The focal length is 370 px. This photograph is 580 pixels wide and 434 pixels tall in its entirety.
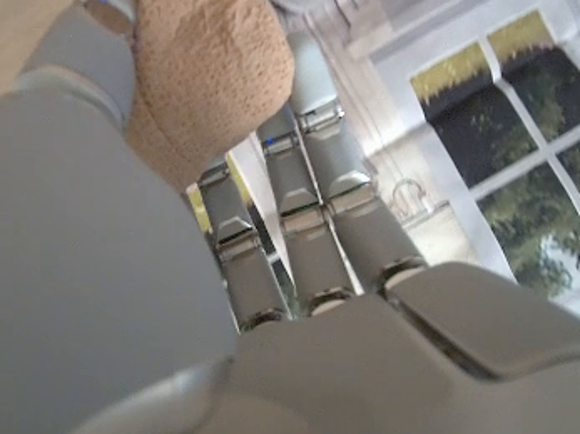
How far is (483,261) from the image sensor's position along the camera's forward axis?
40.8 cm

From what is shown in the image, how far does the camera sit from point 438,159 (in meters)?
0.410

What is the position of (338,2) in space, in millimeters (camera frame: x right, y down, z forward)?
(45, -206, 414)

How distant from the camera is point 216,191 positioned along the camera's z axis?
0.142 meters

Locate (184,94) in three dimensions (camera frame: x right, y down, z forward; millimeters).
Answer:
(-31, -33, 105)

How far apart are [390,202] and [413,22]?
173mm

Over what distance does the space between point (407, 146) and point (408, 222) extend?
0.071 m

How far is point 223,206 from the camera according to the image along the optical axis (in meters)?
0.141

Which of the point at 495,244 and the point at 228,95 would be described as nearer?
the point at 228,95

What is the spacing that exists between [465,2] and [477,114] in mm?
109

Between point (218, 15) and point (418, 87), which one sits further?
point (418, 87)

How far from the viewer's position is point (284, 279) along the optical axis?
1.314 ft

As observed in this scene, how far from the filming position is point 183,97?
4.16 inches

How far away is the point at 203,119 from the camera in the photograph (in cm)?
11.1

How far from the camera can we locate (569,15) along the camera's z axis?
1.497ft

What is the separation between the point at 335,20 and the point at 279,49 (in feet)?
1.099

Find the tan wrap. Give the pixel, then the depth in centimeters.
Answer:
[193,37], 10.1 centimeters
